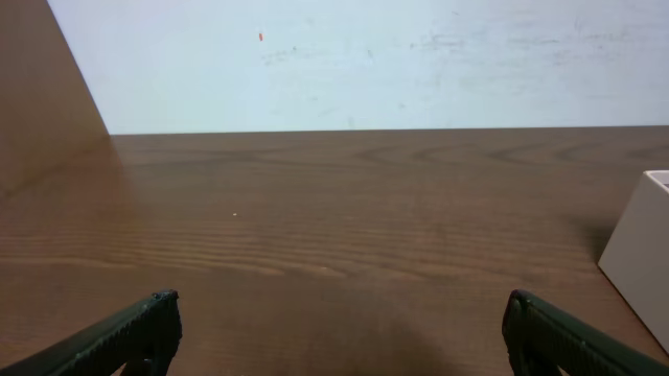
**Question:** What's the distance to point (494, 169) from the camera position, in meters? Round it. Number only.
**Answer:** 0.47

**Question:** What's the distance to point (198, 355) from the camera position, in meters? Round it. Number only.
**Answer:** 0.26

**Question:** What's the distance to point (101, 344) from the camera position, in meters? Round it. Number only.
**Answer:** 0.07

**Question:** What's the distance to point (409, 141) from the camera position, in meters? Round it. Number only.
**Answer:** 0.56

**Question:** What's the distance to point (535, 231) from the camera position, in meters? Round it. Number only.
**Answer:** 0.36

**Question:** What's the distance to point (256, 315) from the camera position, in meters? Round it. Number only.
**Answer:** 0.29

